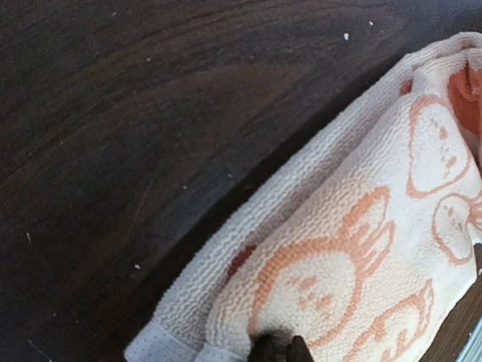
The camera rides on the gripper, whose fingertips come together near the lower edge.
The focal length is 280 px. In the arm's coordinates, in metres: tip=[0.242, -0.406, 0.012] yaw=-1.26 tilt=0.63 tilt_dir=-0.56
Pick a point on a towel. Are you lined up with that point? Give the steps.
Towel: pixel (348, 255)
Going straight down, the gripper lands at: (280, 348)
Offset right in the image ~ 0.019 m
Offset up in the image ~ 0.035 m
Image right, in the arm's axes = (cos(yaw), sin(yaw)) = (cos(-1.26), sin(-1.26)) = (0.306, -0.952)
Image up, in the arm's axes = (-sin(yaw), cos(yaw)) = (0.952, 0.306)
Move = offset right * image right + offset up * image up = 0.019 * (0.306, -0.952) + 0.035 * (0.952, 0.306) = (0.039, -0.007) m
New position = tip + move = (0.242, -0.406) + (0.039, -0.007) = (0.281, -0.413) m
Distance to move = sqrt(0.039**2 + (-0.007)**2) = 0.040 m
Lined up (within 0.02 m)? 0.040 >= 0.02, so no
